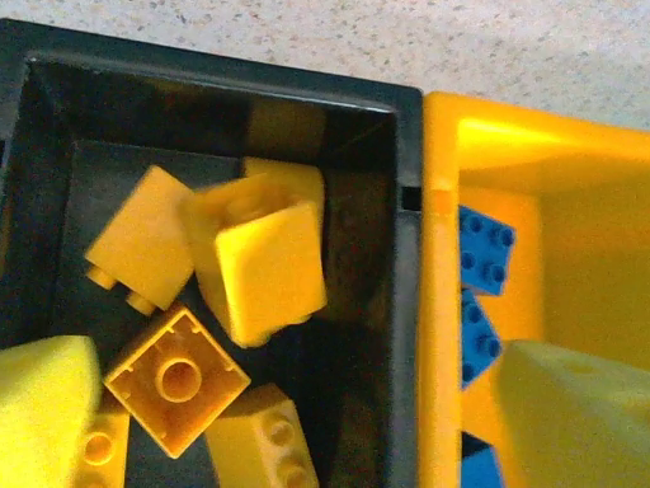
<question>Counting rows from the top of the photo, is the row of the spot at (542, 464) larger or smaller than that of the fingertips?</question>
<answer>larger</answer>
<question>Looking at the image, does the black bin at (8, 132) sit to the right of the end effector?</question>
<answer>nope</answer>
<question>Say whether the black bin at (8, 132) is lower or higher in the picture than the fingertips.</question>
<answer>higher</answer>
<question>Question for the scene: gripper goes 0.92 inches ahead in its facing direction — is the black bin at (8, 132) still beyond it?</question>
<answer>yep</answer>
